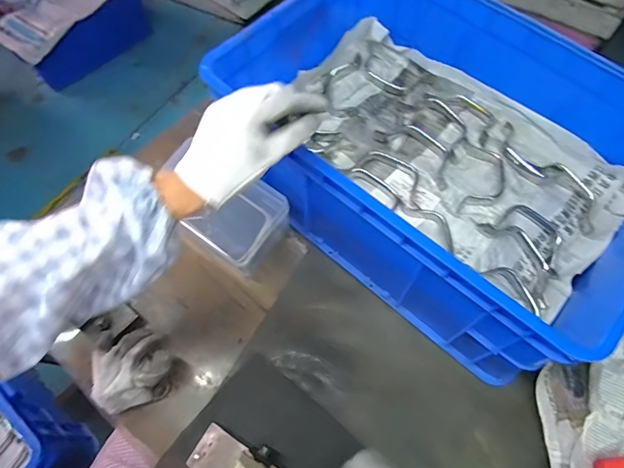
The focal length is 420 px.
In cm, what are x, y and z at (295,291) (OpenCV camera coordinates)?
(-2.3, 8.6, 61.9)

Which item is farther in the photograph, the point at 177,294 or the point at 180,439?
the point at 177,294

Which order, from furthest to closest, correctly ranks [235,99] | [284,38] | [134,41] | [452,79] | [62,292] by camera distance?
[134,41], [452,79], [284,38], [235,99], [62,292]

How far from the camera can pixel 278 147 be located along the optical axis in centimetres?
36.7

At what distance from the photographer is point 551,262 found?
553mm

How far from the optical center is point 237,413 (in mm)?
520

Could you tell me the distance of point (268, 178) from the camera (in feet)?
1.980

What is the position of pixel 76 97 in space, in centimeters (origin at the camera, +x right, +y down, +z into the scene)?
(-99.5, -57.3, 185.5)

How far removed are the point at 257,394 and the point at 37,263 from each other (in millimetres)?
307

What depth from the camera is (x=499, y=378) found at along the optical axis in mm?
520

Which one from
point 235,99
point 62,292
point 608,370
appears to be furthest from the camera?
point 608,370

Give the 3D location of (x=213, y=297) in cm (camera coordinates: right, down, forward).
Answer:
(-13.7, 9.0, 58.9)

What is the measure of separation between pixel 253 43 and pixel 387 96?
237mm

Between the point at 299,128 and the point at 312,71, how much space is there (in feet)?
1.115

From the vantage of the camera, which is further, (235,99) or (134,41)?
(134,41)

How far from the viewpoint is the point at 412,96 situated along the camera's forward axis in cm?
67.6

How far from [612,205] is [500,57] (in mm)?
263

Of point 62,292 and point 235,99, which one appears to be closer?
point 62,292

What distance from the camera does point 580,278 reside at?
0.528 metres

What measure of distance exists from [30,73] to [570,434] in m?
2.437

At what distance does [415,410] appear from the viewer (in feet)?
1.757

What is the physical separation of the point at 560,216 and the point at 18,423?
82.0 centimetres

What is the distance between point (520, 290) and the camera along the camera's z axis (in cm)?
52.2
